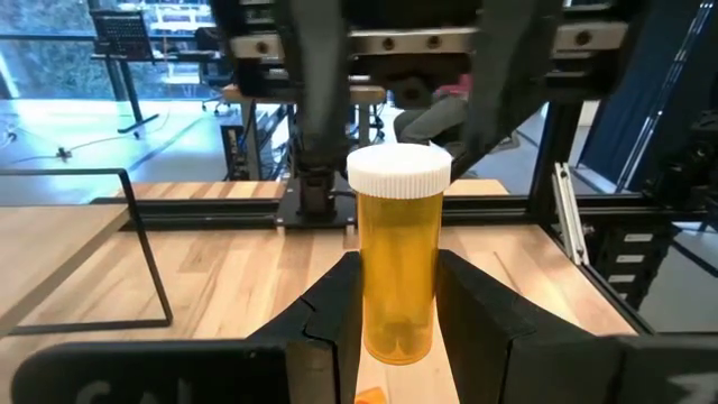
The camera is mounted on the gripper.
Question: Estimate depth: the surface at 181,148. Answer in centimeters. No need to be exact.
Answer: 325

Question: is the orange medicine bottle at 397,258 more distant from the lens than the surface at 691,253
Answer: No.

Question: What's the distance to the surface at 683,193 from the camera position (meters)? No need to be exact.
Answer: 0.58

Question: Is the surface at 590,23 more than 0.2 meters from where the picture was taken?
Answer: No.

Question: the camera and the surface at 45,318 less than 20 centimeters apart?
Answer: No.

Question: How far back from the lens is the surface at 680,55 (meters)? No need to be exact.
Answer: 2.17

